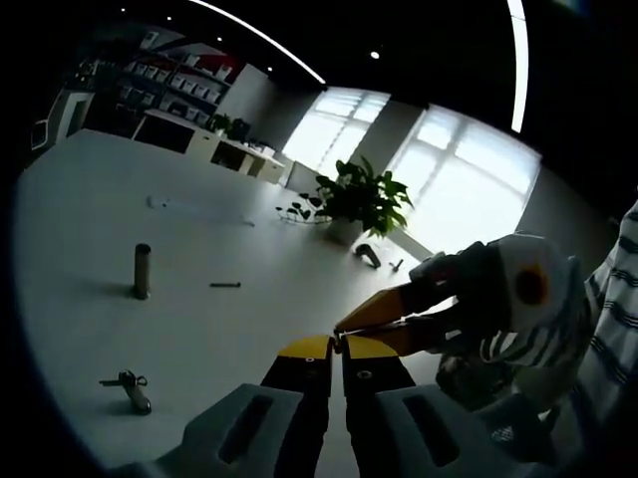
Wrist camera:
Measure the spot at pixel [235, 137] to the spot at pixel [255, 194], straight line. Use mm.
About 3014 mm.
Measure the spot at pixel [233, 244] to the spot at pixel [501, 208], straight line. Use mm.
About 2507 mm.
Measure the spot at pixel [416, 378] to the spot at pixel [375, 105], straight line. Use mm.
About 3645 mm.
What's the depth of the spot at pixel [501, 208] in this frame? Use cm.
The depth is 176.8 cm.
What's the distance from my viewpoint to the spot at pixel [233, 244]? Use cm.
It's roughly 39.7 cm from the lens.
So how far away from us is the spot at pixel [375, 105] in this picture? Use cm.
Depth: 288.6 cm.
